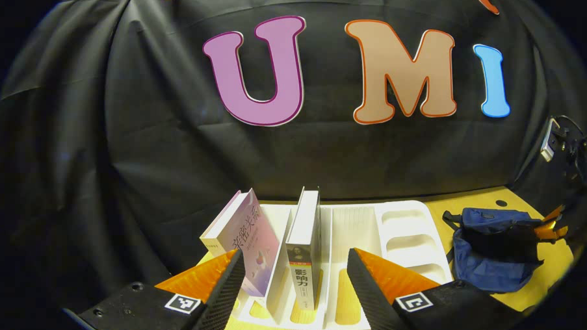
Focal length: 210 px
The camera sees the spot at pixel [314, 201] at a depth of 30.8 cm.
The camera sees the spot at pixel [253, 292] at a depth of 29.5 cm.
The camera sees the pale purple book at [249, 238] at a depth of 31.1 cm.
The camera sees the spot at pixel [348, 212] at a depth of 36.4 cm.
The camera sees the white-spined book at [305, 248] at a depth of 21.8 cm.
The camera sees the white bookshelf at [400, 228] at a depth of 29.2 cm.
